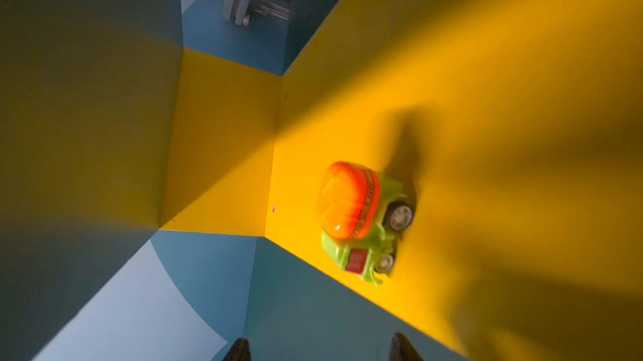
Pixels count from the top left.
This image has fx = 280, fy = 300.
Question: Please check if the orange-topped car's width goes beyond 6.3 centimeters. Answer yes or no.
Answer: No

